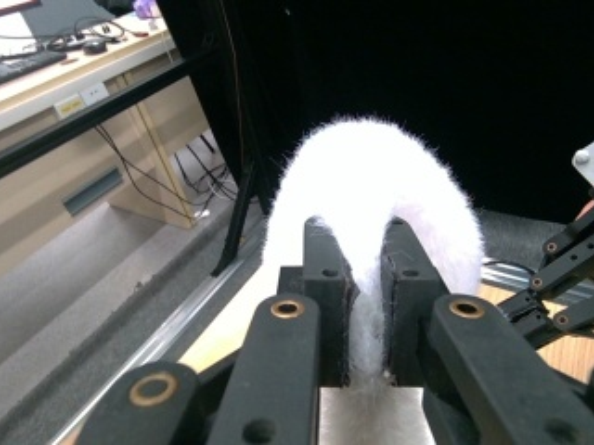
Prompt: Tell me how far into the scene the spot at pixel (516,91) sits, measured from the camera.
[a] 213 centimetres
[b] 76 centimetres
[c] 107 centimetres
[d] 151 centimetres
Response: [c]

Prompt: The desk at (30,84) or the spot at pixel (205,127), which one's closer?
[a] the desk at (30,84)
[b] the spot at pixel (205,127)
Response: [a]

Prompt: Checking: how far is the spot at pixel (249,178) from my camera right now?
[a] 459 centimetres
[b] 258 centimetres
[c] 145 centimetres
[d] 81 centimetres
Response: [c]

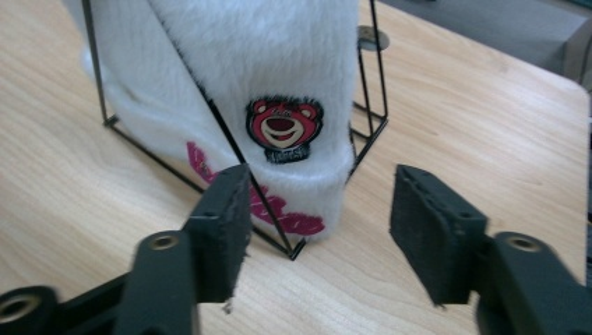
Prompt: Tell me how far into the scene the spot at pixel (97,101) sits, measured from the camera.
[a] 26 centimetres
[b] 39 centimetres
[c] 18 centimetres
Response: [a]

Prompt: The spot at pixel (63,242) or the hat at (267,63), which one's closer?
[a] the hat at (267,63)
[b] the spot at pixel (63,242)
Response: [a]

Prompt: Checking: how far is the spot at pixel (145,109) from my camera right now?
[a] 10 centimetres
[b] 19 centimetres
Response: [b]

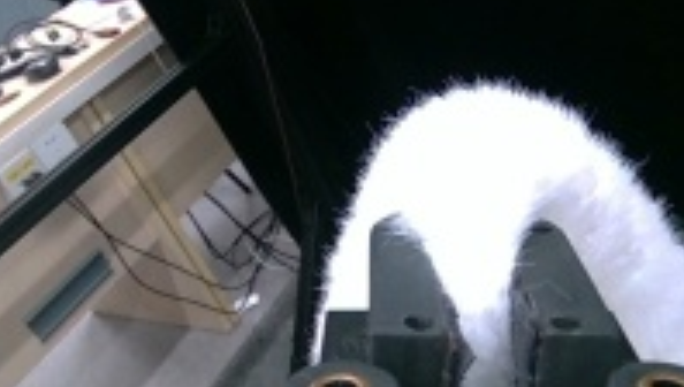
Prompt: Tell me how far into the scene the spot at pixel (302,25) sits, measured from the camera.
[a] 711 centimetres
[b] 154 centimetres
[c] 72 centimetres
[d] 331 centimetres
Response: [b]

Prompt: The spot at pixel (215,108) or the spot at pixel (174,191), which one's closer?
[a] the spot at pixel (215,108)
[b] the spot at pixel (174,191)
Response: [a]

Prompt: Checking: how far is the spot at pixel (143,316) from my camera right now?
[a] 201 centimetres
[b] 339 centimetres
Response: [a]

